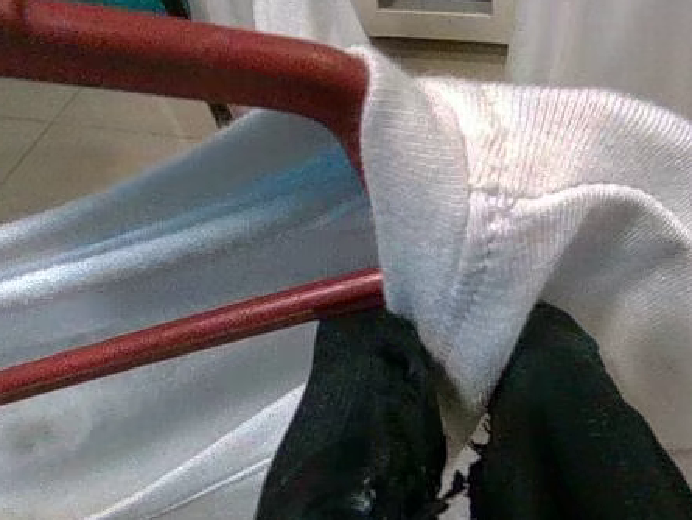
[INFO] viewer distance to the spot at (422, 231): 2.6 in.
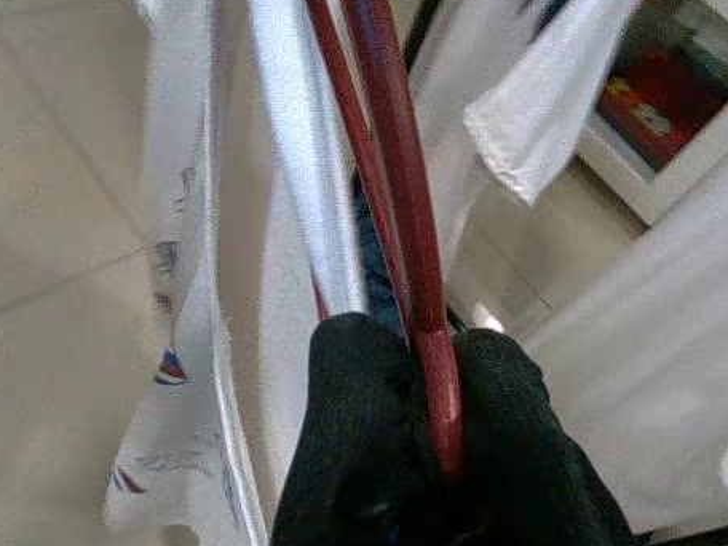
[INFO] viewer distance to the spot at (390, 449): 2.6 in.
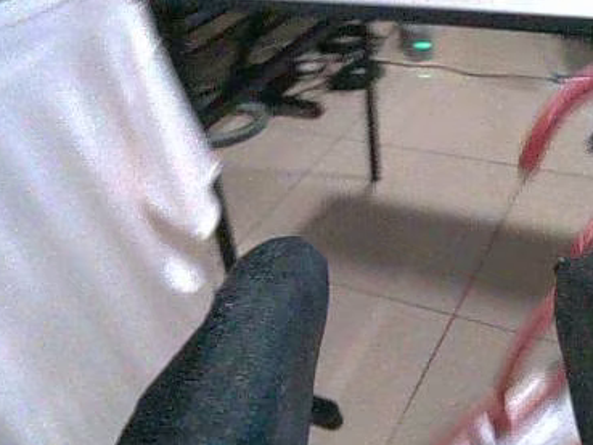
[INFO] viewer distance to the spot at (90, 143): 29.0 in.
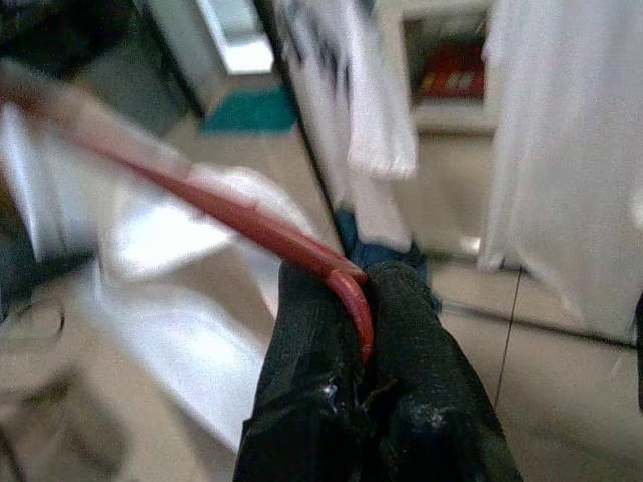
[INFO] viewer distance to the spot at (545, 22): 22.0 in.
